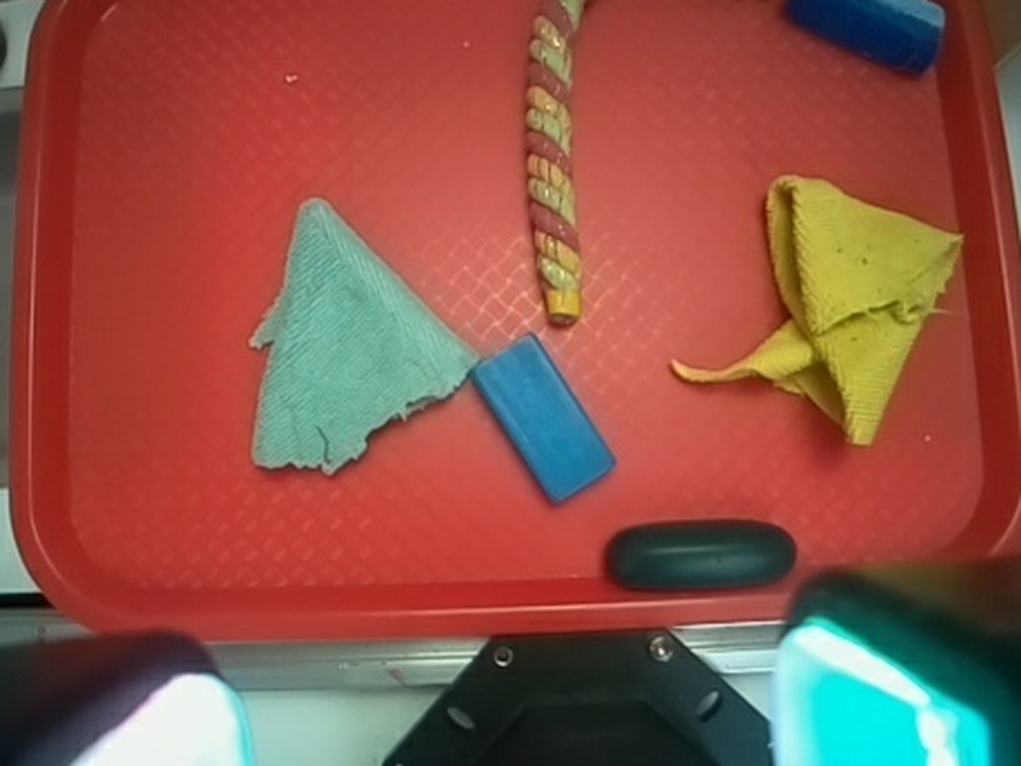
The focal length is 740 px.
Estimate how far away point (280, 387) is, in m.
0.28
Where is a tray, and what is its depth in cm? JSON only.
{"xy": [158, 212], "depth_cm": 29.5}
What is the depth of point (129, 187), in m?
0.29
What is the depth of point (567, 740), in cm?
23.1
